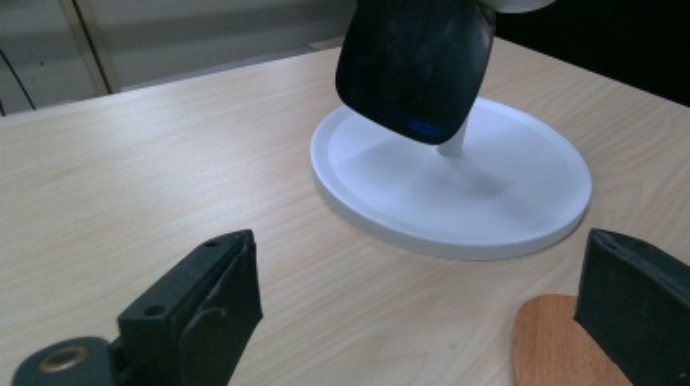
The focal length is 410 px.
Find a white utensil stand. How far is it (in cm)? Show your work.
Pixel: (481, 198)
Edges: (319, 190), (588, 172)
Size in the image = √((588 - 319)² + (190 - 172)²) = 270 px
Real size ≈ 19.6 cm
Depth = focal length × real size / size in the image = 410 × 19.6 / 270 = 29.8 cm
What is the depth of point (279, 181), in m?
0.287
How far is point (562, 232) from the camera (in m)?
0.255
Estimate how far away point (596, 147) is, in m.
0.353
